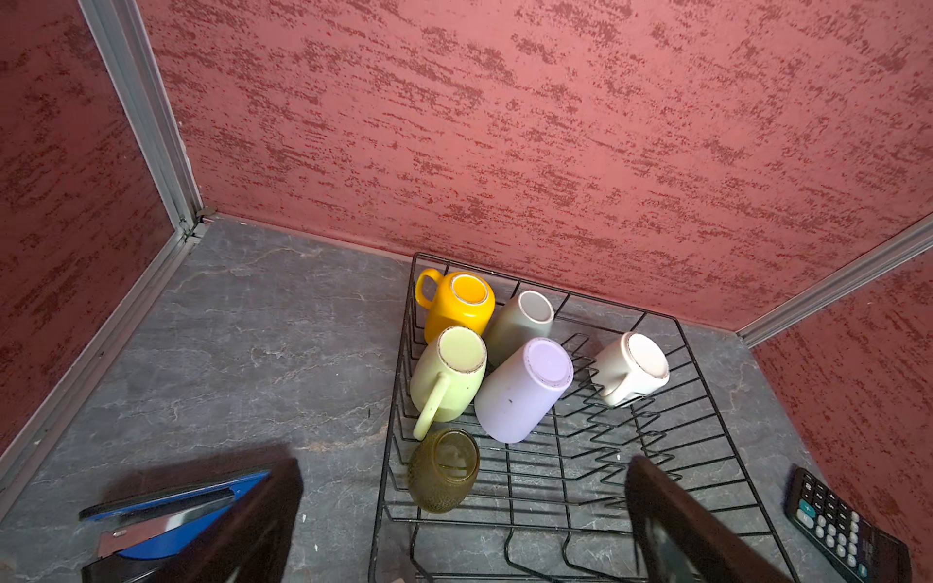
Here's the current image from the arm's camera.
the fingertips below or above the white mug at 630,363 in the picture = below
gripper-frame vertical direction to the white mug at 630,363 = down
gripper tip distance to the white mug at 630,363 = 44.1 centimeters
